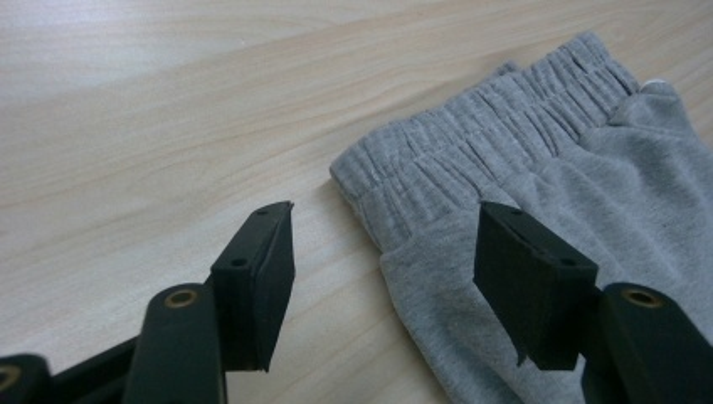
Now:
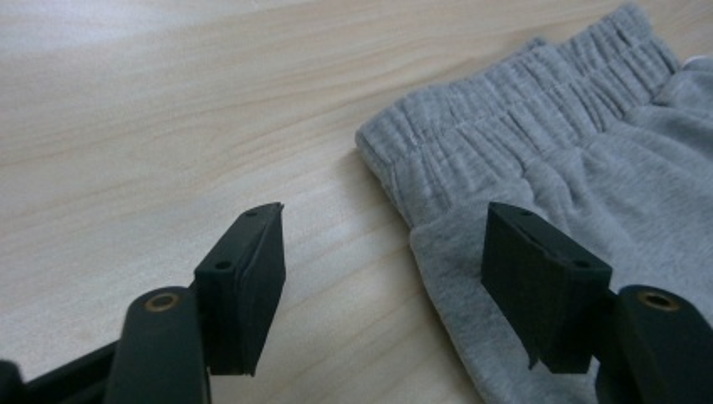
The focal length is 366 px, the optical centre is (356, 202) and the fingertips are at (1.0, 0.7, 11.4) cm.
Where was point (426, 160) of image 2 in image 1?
[387, 193]
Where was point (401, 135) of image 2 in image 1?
[364, 172]
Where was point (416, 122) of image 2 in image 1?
[376, 159]
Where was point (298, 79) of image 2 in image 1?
[283, 111]
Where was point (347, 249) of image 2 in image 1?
[330, 270]
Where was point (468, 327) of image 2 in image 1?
[434, 334]
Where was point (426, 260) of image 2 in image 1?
[392, 283]
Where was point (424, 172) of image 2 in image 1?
[386, 205]
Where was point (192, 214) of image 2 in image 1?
[186, 243]
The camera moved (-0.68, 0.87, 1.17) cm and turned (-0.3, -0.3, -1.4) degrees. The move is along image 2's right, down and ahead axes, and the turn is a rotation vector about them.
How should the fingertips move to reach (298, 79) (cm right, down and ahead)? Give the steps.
Same point in image 1: (283, 111)
Lens distortion: small
Without the rotation = (283, 111) rotated by (0.3, 0.3, 1.4) degrees = (287, 107)
Parallax in y = 107 − 79 = 28 px
Pixels from centre = 107 − 202 = -95 px
Depth = (focal length × move down − pixels from centre × move ahead) ÷ parallax = (366 × 0.87 − (-95) × 1.17) ÷ 28 = (318.42 − (-111.15)) ÷ 28 = 429.57 ÷ 28 = 15.3 cm
Right of the camera = (x − centre x) × depth ÷ focal length = (298 − 356) × 15.3 ÷ 366 = -2.4 cm
Down from the camera = (y − centre y) × depth ÷ focal length = (79 − 202) × 15.3 ÷ 366 = -5.1 cm
Offset = (right, down, depth) − fingertips = (-2.4, -5.1, 15.3) − (1.0, 0.7, 11.4) = (-3.4, -5.8, 3.9) cm
Between the fingers? no
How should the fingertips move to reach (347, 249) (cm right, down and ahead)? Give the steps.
Same point in image 1: (330, 270)
Lens distortion: small
Without the rotation = (330, 270) rotated by (0.3, 0.3, 1.4) degrees = (330, 267)
Parallax in y = 267 − 249 = 18 px
Pixels from centre = 267 − 202 = 65 px
Depth = (focal length × move down − pixels from centre × move ahead) ÷ parallax = (366 × 0.87 − 65 × 1.17) ÷ 18 = (318.42 − 76.05) ÷ 18 = 242.37 ÷ 18 = 13.5 cm
Right of the camera = (x − centre x) × depth ÷ focal length = (347 − 356) × 13.5 ÷ 366 = -0.3 cm
Down from the camera = (y − centre y) × depth ÷ focal length = (249 − 202) × 13.5 ÷ 366 = 1.7 cm
Offset = (right, down, depth) − fingertips = (-0.3, 1.7, 13.5) − (1.0, 0.7, 11.4) = (-1.3, 1.0, 2.1) cm
Between the fingers? no
